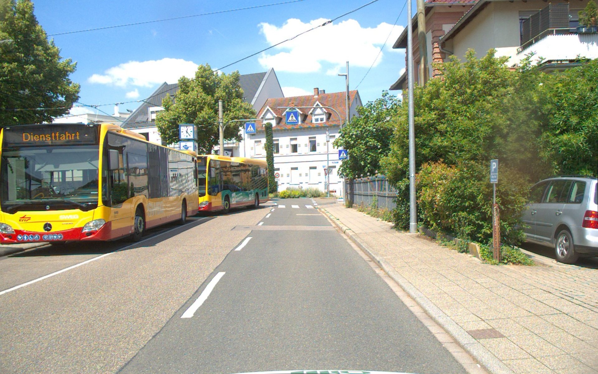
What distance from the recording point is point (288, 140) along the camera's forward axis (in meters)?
64.8

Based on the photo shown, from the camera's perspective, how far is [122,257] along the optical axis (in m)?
11.1

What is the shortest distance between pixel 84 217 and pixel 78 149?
151cm

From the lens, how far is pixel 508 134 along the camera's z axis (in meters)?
13.7

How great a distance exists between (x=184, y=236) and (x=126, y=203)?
2.89m

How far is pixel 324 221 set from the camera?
21480mm

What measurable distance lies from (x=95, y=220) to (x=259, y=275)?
5026 mm

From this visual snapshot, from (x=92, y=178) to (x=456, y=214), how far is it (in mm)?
9126

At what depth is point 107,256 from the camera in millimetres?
11204

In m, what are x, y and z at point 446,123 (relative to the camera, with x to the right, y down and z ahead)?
(3.83, -1.54, 13.51)

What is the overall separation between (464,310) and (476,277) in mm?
1893

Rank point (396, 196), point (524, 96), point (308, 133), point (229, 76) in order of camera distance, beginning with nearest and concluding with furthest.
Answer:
point (524, 96)
point (396, 196)
point (229, 76)
point (308, 133)

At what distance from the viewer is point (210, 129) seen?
140ft

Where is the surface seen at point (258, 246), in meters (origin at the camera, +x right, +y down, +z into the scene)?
(-1.16, 1.50, 12.65)

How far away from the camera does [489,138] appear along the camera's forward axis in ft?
45.2

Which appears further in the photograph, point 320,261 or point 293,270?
point 320,261

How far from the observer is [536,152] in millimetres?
13360

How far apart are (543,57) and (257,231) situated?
32.3ft

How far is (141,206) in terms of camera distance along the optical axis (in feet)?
47.9

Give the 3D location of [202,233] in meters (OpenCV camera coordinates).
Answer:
(-3.27, 1.53, 16.30)

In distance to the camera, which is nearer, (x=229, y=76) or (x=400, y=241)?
(x=400, y=241)

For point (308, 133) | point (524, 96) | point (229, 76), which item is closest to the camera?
point (524, 96)

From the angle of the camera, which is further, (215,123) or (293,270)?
(215,123)
